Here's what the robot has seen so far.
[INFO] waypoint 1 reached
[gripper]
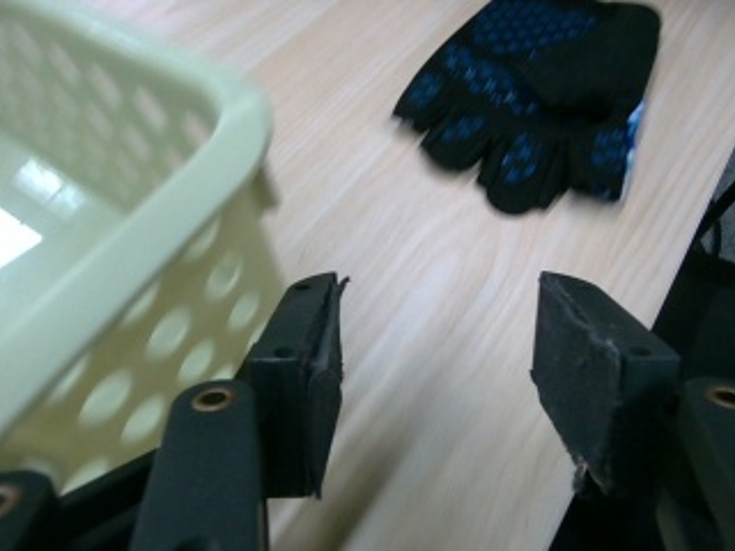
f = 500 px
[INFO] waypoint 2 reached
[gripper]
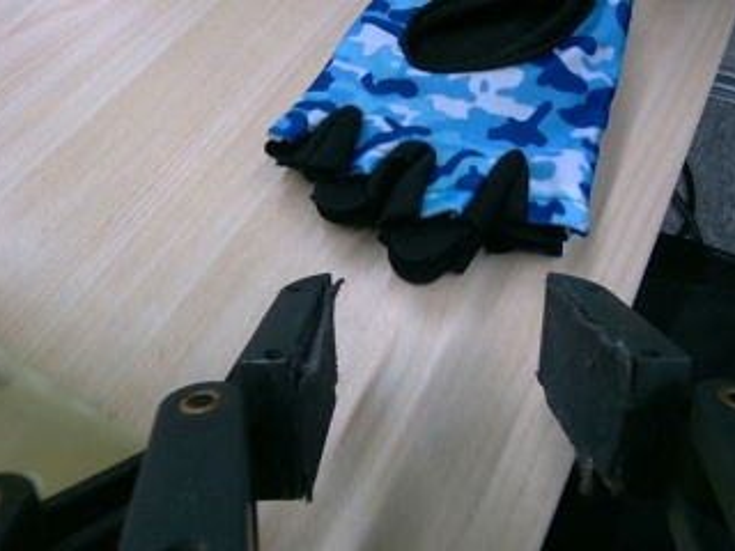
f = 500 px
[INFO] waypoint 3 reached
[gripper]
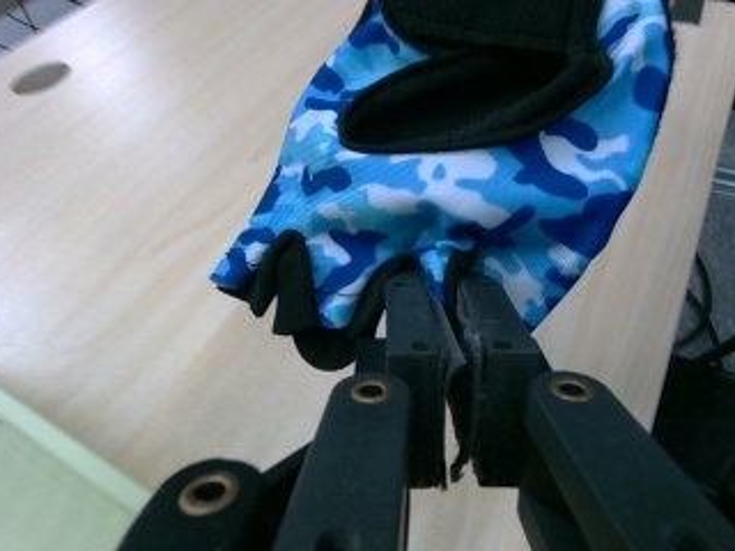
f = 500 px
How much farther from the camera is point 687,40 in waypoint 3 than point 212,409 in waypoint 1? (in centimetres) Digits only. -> 26.6
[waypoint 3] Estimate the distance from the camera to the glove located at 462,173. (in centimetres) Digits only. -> 9.5
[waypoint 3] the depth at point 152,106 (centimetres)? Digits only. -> 39.2
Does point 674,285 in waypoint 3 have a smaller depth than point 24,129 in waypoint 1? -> No.
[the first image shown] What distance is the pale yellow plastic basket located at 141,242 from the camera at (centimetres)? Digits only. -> 6.9
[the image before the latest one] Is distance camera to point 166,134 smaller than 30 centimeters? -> Yes.
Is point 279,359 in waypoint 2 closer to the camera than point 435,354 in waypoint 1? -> Yes.
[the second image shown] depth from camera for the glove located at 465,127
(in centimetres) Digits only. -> 13.7
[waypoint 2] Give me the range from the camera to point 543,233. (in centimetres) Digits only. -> 12.8
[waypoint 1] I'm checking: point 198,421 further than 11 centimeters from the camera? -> No.
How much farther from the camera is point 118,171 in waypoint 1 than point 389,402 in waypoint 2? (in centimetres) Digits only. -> 2.7
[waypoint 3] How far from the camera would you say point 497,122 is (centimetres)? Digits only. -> 9.7
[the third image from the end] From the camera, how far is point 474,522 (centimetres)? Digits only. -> 11.9
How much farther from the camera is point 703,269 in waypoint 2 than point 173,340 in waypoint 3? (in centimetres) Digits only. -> 5.3
